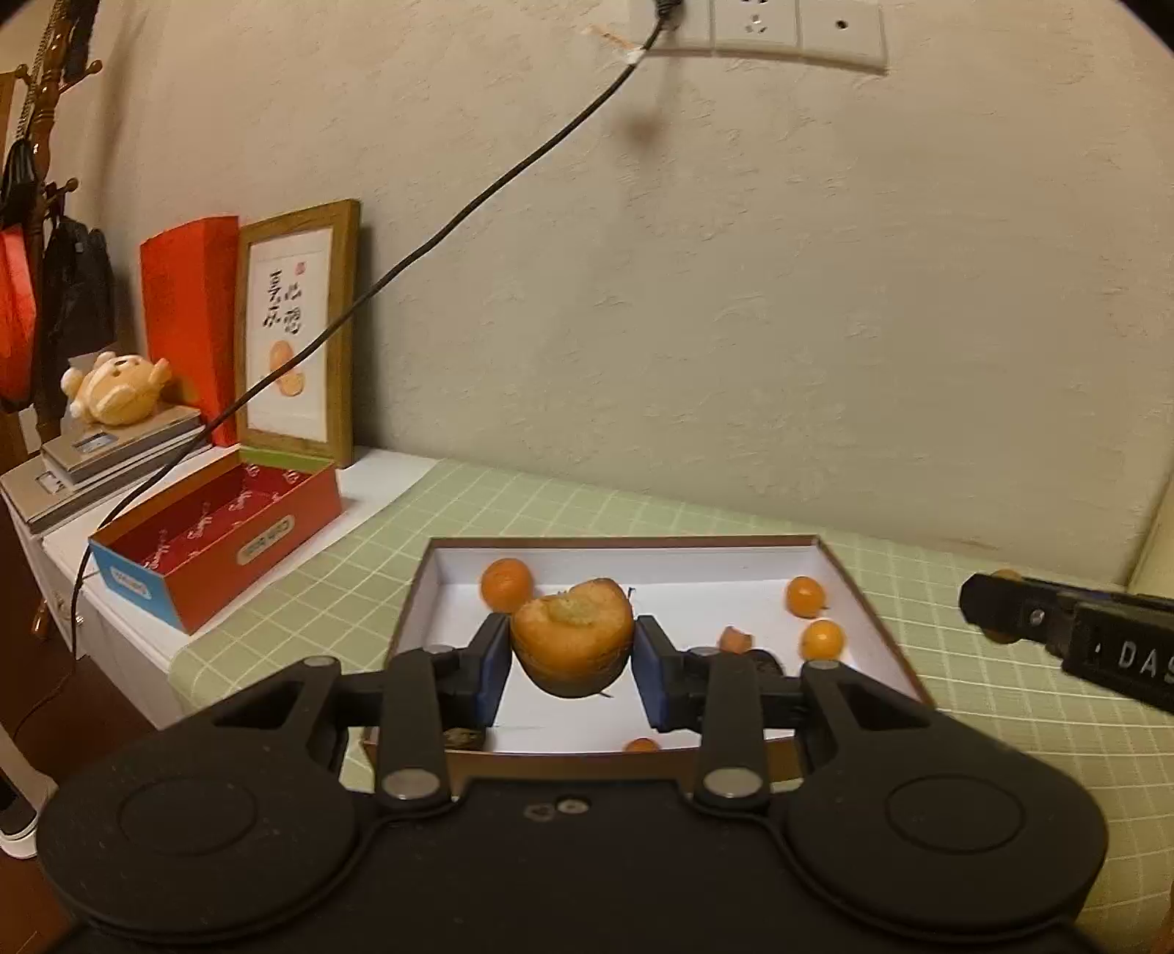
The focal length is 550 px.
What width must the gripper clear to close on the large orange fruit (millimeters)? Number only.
33
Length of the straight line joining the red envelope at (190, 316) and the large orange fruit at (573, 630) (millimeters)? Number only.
860
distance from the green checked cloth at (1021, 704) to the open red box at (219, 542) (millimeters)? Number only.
667
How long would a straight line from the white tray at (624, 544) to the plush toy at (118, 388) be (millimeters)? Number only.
798
